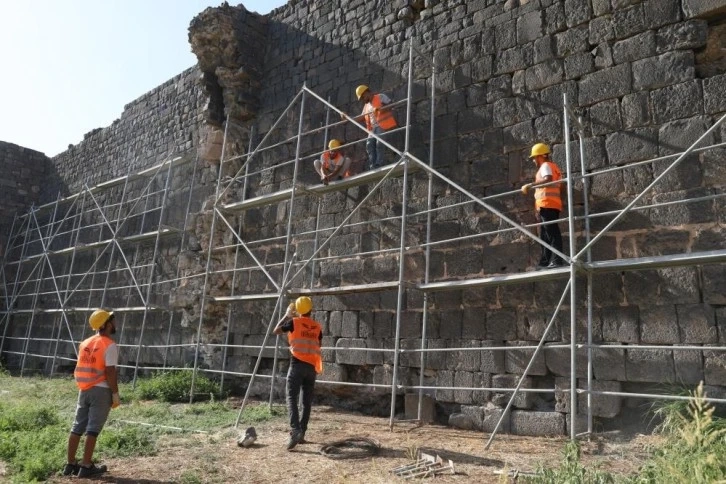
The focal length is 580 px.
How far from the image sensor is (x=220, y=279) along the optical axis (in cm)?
842

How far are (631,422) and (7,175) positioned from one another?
50.1 feet

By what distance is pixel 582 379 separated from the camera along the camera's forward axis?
5.10 m

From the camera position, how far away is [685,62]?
204 inches

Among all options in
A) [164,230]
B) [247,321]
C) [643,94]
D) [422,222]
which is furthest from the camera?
[164,230]

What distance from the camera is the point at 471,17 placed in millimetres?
6793

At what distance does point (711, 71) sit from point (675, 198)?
118 cm

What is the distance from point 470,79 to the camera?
6.59 m

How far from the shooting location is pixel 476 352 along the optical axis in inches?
228

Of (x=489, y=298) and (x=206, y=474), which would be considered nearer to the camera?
(x=206, y=474)

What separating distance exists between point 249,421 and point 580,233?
376 centimetres

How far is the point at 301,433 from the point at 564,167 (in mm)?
3459

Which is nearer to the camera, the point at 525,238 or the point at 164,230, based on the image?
the point at 525,238

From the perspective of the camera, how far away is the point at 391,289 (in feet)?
21.1

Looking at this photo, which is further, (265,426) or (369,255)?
(369,255)

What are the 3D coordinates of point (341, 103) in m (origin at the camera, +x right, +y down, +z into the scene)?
(-0.29, -1.90, 8.02)

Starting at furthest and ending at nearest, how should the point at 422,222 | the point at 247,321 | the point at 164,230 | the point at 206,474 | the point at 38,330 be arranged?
the point at 38,330
the point at 164,230
the point at 247,321
the point at 422,222
the point at 206,474

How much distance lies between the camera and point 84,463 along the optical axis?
164 inches

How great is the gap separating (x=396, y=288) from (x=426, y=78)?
263 cm

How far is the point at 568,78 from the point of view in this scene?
230 inches

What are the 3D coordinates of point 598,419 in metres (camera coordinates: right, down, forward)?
(2.00, 1.51, 4.96)

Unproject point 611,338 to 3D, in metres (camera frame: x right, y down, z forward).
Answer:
(2.12, 0.82, 5.00)

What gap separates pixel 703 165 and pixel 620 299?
1.31m
